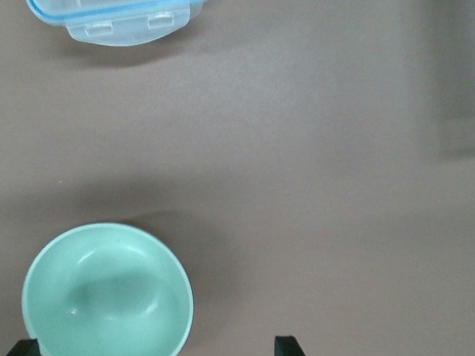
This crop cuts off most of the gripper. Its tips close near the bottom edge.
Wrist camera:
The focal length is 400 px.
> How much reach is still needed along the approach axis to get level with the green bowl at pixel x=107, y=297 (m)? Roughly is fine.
0.18m
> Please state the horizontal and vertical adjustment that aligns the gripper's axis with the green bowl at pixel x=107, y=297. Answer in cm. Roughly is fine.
left: 6cm, then down: 5cm
